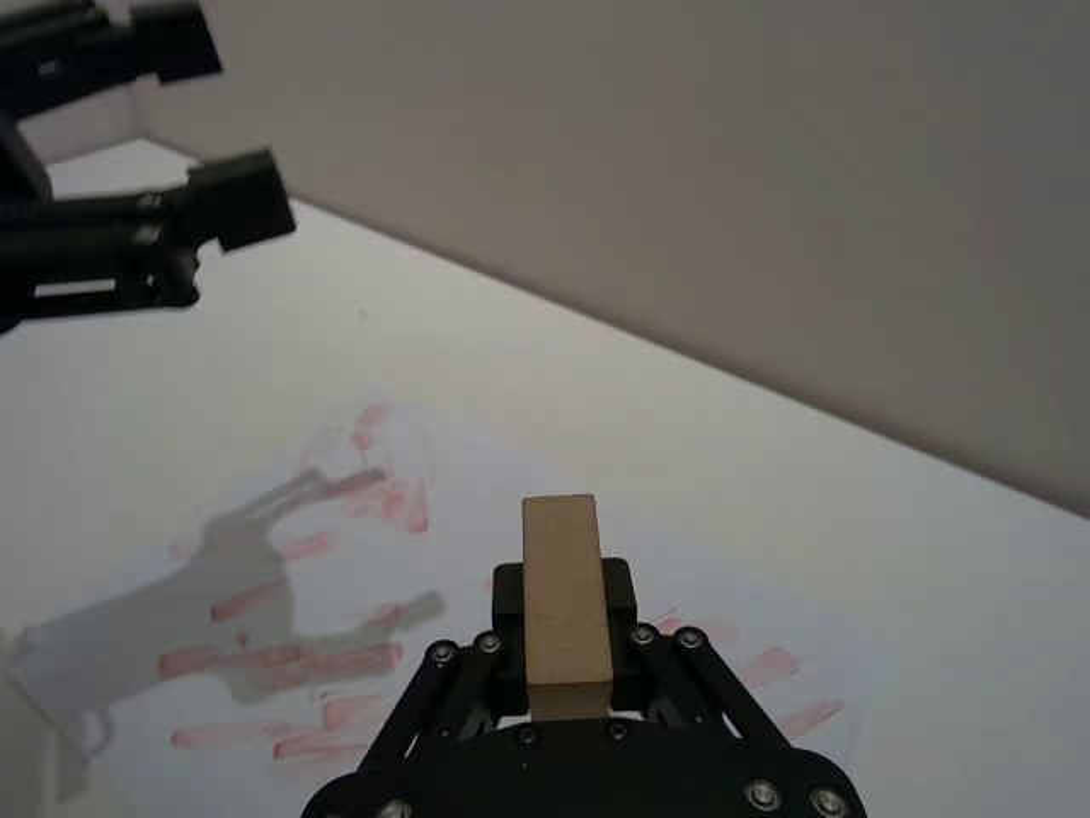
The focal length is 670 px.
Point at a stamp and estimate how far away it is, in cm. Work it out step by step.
Pixel: (561, 597)
Edges: (523, 609), (606, 604)
Apparent size = √((606 − 523)² + (609 − 604)²) = 83 px
Physical size ≈ 1.8 cm
Distance = focal length × physical size ÷ apparent size = 670 × 1.8 ÷ 83 = 14.5 cm
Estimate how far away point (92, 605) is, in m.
0.289
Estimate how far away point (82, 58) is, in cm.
20.9
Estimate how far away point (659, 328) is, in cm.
42.0
